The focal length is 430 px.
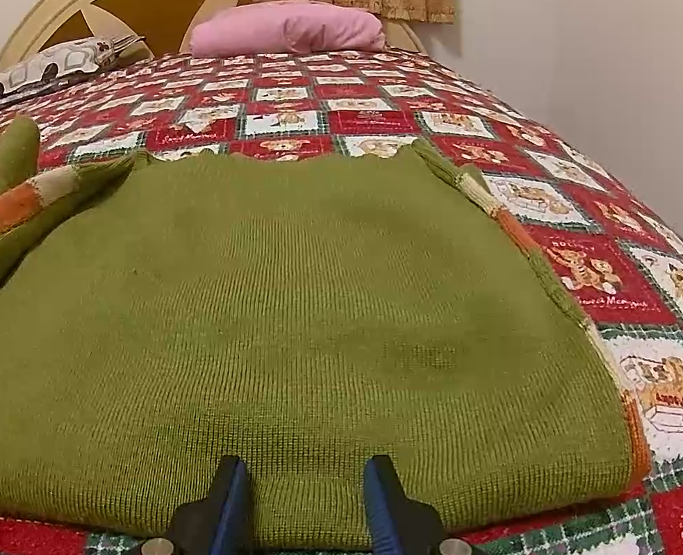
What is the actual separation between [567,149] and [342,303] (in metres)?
0.470

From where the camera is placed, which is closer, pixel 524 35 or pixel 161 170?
pixel 161 170

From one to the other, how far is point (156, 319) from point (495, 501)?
0.130 metres

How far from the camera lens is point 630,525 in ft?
0.318

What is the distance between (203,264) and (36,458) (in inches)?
4.14

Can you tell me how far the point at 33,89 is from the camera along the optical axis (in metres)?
1.073

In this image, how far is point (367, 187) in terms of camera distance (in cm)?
24.5

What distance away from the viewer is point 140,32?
4.394 ft

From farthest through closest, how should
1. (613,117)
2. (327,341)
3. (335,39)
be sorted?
(613,117), (335,39), (327,341)

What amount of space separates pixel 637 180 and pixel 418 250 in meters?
1.509

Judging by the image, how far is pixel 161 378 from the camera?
12.5cm

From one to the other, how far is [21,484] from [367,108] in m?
0.503

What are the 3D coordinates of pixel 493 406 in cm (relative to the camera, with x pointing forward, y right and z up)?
(12.0, 4.7, -3.7)

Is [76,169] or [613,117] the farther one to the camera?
[613,117]

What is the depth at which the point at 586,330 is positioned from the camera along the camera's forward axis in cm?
14.1

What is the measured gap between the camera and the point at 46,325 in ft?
0.464

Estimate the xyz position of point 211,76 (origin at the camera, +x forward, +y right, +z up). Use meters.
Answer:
(0.767, -0.246, 0.415)

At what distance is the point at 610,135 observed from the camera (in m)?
1.341

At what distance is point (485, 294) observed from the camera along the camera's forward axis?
15.8 centimetres

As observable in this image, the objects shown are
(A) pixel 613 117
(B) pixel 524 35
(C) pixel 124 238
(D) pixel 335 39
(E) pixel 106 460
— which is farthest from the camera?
(B) pixel 524 35

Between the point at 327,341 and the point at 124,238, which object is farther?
the point at 124,238

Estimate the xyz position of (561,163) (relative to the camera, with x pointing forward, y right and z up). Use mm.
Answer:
(406, 235, 131)

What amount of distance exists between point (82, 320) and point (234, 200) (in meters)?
0.113
